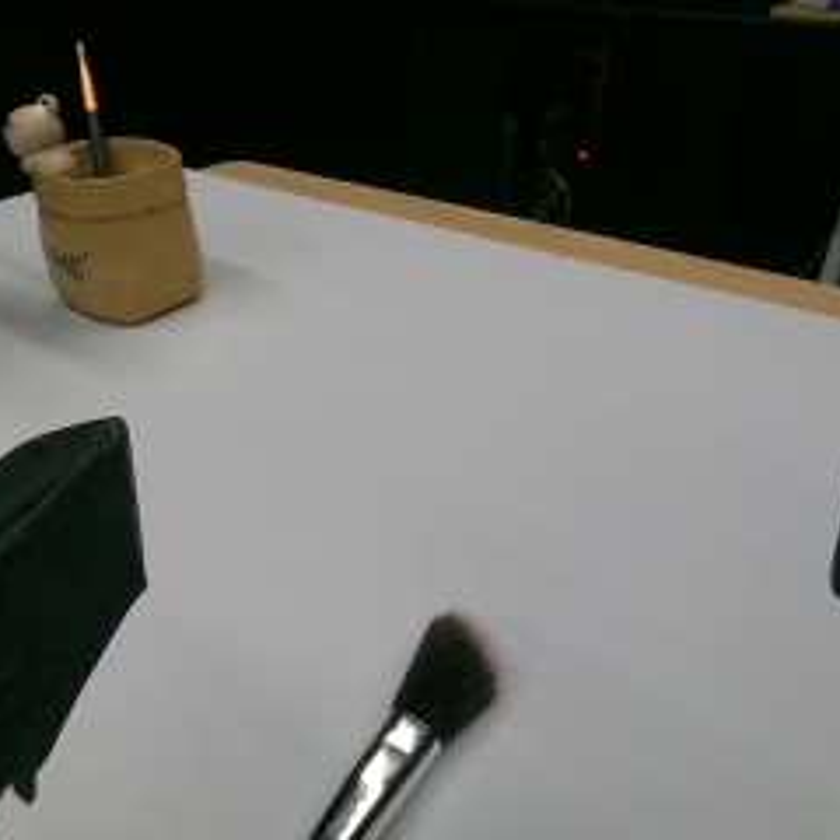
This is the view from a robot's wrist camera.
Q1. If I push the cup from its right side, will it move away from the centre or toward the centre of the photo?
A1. away from the centre

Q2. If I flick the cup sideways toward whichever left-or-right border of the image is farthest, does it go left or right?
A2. right

